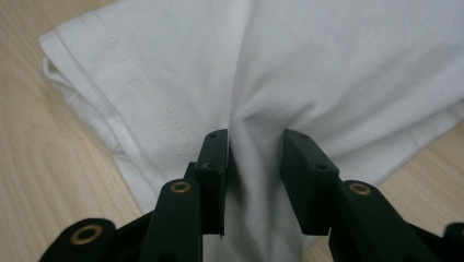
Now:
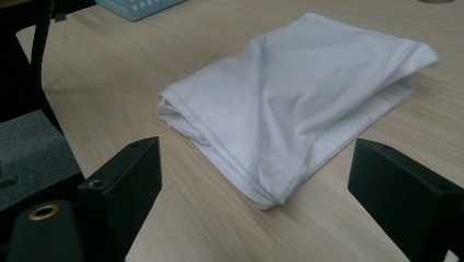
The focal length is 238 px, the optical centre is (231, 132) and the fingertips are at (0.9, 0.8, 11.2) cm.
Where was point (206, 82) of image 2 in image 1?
[137, 31]
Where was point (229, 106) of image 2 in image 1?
[177, 96]
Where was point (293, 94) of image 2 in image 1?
[298, 102]
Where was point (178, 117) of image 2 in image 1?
[81, 98]
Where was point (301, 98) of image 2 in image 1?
[310, 113]
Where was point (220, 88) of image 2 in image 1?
[164, 52]
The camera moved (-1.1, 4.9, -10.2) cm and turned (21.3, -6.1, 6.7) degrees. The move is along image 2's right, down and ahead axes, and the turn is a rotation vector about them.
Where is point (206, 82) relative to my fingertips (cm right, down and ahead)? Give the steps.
Same point in image 1: (137, 31)
Lens distortion: small
Without the rotation = (137, 31) rotated by (-21.3, 6.1, -6.7) degrees = (166, 135)
Parallax in y = 135 - 82 = 53 px
Pixels from centre = 135 - 132 = 3 px
Depth = (focal length * move down - pixels from centre * move ahead) / parallax = (238 * 4.9 - 3 * (-10.2)) / 53 = (1166.2 - (-30.6)) / 53 = 1196.8 / 53 = 22.6 cm
Right of the camera = (x - centre x) * depth / focal length = (206 - 231) * 22.6 / 238 = -2.4 cm
Down from the camera = (y - centre y) * depth / focal length = (82 - 132) * 22.6 / 238 = -4.7 cm
From the fingertips = (right, down, depth) - fingertips = (-2.4, -4.7, 22.6) - (0.9, 0.8, 11.2) = (-3.3, -5.5, 11.4) cm
Would closing now pinch that exact spot? no
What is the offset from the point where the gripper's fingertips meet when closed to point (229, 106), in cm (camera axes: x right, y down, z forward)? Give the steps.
Same point in image 1: (177, 96)
Lens distortion: small
Without the rotation = (177, 96) rotated by (-21.3, 6.1, -6.7) degrees = (204, 190)
Parallax in y = 190 - 106 = 84 px
Pixels from centre = 190 - 132 = 58 px
Depth = (focal length * move down - pixels from centre * move ahead) / parallax = (238 * 4.9 - 58 * (-10.2)) / 84 = (1166.2 - (-591.6)) / 84 = 1757.8 / 84 = 20.9 cm
Right of the camera = (x - centre x) * depth / focal length = (229 - 231) * 20.9 / 238 = -0.2 cm
Down from the camera = (y - centre y) * depth / focal length = (106 - 132) * 20.9 / 238 = -2.3 cm
From the fingertips = (right, down, depth) - fingertips = (-0.2, -2.3, 20.9) - (0.9, 0.8, 11.2) = (-1.1, -3.1, 9.7) cm
Would closing now pinch that exact spot? no
